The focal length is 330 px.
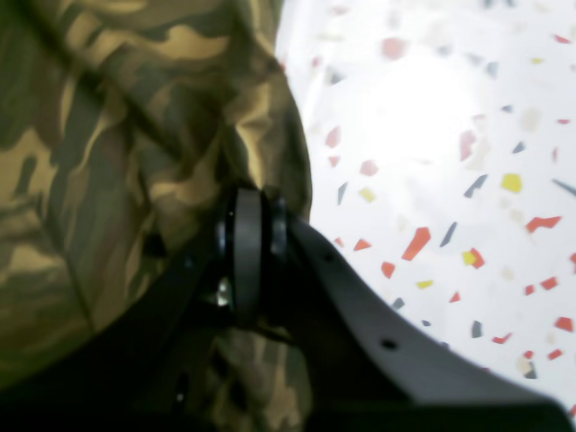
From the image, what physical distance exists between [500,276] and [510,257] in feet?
0.039

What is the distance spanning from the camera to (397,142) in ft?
0.576

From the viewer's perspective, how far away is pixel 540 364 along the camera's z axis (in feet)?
0.644

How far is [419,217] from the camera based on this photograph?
7.11 inches

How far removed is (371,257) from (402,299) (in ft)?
0.094

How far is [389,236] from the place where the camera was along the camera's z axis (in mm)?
179

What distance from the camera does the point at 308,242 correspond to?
0.089m

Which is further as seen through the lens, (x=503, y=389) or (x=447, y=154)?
(x=447, y=154)

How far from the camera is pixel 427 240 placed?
0.597ft

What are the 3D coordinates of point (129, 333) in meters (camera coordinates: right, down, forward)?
(-0.030, 0.022, 0.059)

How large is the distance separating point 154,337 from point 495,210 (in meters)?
0.187

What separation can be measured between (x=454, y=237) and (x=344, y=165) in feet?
0.232

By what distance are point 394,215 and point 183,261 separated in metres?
0.128

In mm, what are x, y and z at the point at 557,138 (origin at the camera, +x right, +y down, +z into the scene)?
(142, -41, 187)

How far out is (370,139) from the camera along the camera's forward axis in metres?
0.173

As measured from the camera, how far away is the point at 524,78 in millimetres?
183

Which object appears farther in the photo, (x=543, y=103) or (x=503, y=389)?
(x=543, y=103)

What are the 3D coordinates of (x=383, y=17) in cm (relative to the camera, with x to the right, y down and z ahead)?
(4.8, -10.0, 17.0)

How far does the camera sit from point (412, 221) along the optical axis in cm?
18.0

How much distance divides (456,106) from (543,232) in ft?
0.275

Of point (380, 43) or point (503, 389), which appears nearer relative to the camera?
point (503, 389)
